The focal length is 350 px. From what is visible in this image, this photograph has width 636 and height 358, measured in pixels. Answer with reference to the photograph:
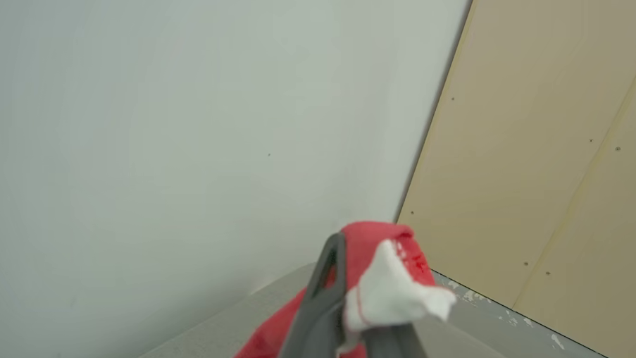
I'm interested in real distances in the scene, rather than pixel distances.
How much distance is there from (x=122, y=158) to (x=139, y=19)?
179 mm

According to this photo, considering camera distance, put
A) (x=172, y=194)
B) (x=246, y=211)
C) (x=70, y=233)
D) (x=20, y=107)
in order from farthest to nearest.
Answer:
(x=246, y=211) > (x=172, y=194) > (x=70, y=233) > (x=20, y=107)

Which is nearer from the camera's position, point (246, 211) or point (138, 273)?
point (138, 273)

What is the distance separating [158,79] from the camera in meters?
0.47

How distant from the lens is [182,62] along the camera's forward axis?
1.598 ft

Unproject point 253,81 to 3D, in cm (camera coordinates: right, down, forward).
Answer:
(-10.4, -16.0, 58.1)

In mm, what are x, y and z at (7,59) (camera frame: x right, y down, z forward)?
(-311, -120, 356)

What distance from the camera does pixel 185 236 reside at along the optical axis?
0.60 meters

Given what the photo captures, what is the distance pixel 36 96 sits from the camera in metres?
0.39

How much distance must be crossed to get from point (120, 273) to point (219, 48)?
368 millimetres

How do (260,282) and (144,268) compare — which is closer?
(144,268)

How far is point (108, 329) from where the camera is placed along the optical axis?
552mm

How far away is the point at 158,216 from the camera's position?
548 mm

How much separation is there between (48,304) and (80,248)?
0.09 meters

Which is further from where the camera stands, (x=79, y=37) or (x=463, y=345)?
(x=463, y=345)

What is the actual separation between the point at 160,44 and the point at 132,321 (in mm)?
440

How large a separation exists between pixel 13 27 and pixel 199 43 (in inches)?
7.92

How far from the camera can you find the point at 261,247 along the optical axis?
2.472 ft

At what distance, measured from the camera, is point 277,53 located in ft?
1.94

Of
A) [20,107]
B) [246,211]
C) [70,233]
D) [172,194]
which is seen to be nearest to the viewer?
[20,107]

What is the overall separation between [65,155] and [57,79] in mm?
90

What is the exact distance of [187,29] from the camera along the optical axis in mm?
474

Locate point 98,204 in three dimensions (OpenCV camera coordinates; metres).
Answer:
(-0.294, 0.034, 0.477)
